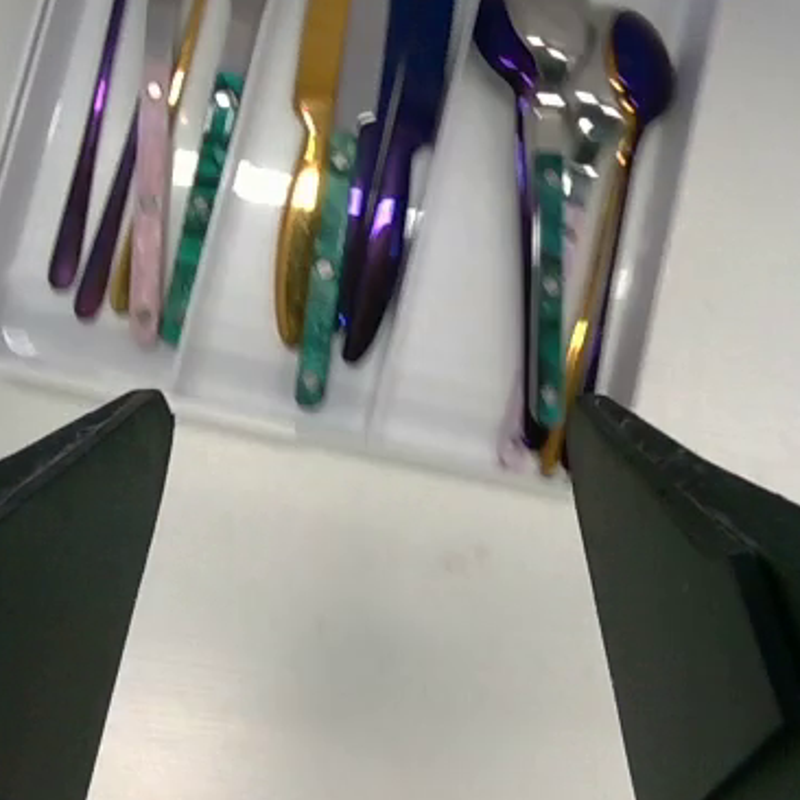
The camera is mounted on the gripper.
<question>The teal handle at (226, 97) would fall on which page of a book spread, right or left, if the image is printed as-is?</question>
<answer>Left</answer>
<question>To drag the teal handle toward the centre of the photo, which way should it be pulled, left or right?</question>
<answer>Right</answer>
